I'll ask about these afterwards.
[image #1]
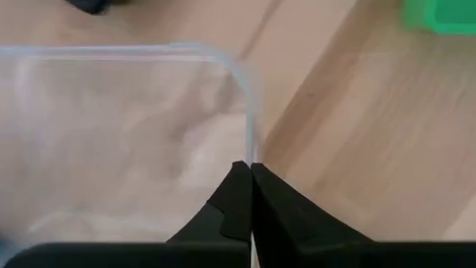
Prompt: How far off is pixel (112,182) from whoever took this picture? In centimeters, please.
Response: 23.9 centimetres

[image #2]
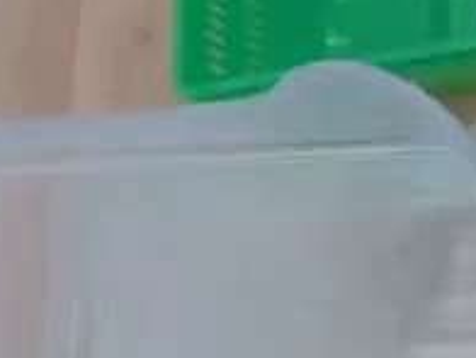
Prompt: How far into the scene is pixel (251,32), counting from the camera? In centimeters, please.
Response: 38.5 centimetres

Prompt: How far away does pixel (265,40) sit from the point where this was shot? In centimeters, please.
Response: 39.0 centimetres

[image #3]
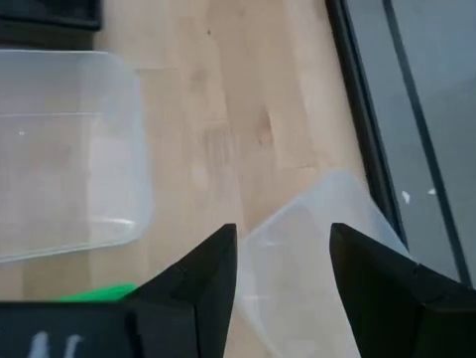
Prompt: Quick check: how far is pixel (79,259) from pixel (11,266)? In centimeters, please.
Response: 4.6 centimetres

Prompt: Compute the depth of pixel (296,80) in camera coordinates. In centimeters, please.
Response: 37.3 centimetres

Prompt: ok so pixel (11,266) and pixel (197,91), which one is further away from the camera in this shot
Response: pixel (197,91)

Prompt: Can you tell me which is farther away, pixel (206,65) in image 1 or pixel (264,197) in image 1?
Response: pixel (206,65) in image 1

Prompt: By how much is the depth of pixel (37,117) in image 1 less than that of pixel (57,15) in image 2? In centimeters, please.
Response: 25.0 centimetres

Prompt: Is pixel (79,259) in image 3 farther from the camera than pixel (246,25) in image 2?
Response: no

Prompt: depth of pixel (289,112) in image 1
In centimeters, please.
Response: 22.8 centimetres

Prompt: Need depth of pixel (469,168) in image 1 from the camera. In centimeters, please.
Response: 23.2 centimetres

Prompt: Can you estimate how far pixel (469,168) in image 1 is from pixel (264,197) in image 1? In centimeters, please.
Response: 22.0 centimetres

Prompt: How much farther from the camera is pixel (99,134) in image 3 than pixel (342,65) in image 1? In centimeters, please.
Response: 6.8 centimetres

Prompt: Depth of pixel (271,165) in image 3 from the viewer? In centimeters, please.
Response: 33.4 centimetres

